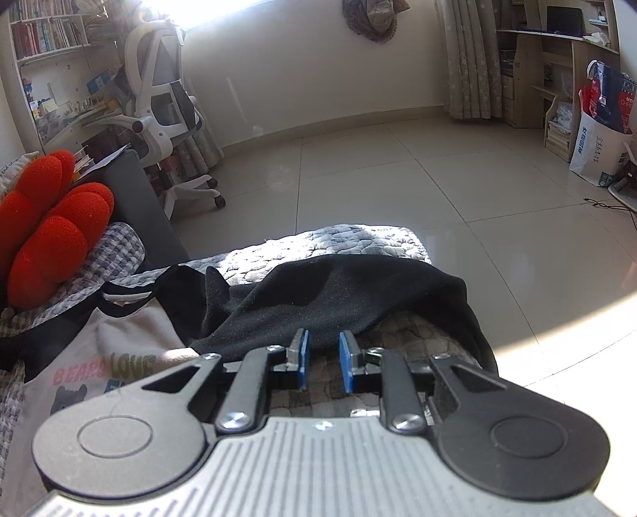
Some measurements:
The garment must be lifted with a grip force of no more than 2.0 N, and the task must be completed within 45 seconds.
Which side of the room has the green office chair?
The office chair is white, and it is on the left.
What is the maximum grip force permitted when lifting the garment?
2.0 N.
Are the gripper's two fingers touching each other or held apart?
The two fingers are held apart, with a gap between them.
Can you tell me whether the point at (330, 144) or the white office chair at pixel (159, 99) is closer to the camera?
The white office chair at pixel (159, 99)
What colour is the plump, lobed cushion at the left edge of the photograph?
Red-orange.
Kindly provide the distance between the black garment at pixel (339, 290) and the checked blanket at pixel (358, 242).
9.2 cm
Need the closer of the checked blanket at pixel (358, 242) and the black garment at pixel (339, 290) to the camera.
The black garment
